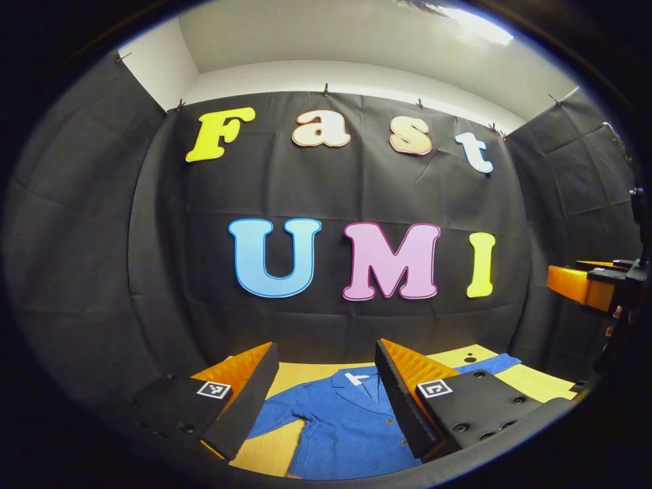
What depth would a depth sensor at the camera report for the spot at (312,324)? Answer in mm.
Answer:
749 millimetres
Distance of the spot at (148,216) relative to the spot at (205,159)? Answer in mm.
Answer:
363 millimetres
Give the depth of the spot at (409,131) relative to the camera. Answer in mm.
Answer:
783 millimetres
